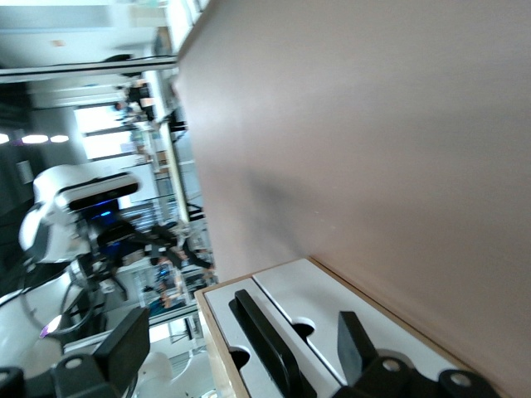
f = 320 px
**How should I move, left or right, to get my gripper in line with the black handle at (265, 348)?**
right

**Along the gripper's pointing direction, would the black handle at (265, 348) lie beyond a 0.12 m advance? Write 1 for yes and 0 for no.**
1

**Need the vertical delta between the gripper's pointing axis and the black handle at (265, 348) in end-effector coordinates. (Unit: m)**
down by 0.113

